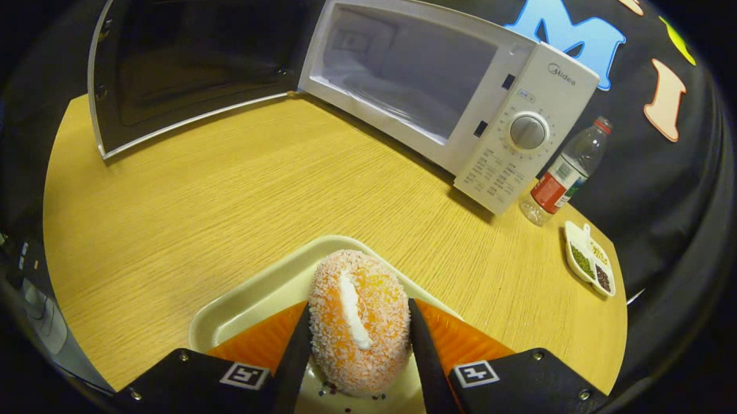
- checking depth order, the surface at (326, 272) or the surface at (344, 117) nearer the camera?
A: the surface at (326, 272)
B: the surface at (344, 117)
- A
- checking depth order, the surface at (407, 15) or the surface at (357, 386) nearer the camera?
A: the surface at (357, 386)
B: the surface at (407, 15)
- A
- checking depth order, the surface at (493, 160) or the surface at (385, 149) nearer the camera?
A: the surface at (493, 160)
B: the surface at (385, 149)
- A
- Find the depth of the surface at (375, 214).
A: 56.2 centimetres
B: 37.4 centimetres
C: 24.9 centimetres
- C
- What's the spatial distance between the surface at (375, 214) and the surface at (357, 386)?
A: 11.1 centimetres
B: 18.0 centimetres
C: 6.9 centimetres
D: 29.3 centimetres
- B
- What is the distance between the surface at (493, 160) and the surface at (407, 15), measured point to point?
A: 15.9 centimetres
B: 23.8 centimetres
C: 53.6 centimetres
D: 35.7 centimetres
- B
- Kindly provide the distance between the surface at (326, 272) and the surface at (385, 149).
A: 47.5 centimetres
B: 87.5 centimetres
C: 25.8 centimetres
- C
